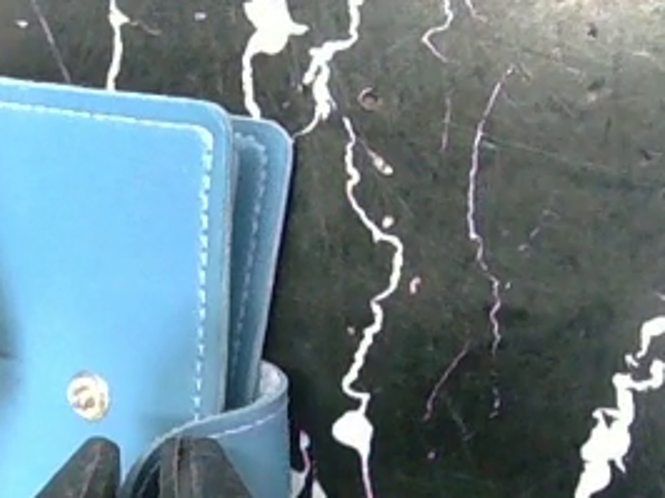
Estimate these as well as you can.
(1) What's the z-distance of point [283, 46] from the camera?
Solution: 16.3 centimeters.
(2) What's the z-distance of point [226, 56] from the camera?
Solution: 16.6 centimeters.
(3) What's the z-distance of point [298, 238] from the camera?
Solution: 16.7 centimeters.
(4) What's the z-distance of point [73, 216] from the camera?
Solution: 16.2 centimeters.
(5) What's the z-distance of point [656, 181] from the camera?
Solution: 14.7 centimeters.
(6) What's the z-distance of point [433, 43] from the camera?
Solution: 15.5 centimeters.
